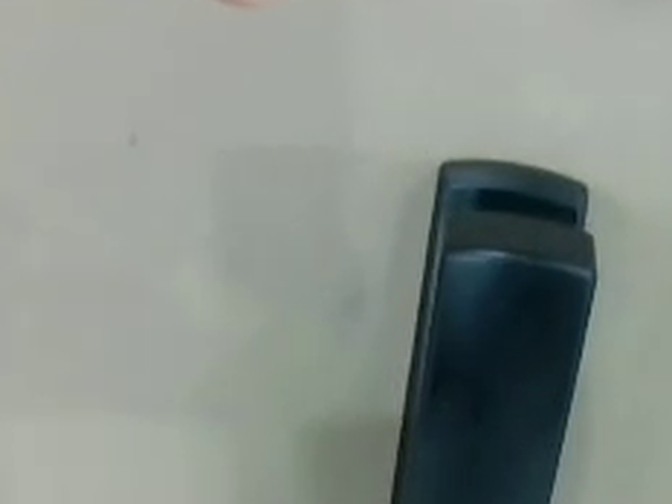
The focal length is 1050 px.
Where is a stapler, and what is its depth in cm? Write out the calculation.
Location: (485, 447)
Opposite edges: (400, 431), (560, 454)
Size in pixels = √((560 - 400)² + (454 - 431)²) = 162 px
True size ≈ 2.9 cm
Depth = focal length · true size / size in pixels = 1050 · 2.9 / 162 = 18.8 cm
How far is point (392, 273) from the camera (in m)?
0.230
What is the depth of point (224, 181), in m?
0.223
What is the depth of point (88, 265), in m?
0.227
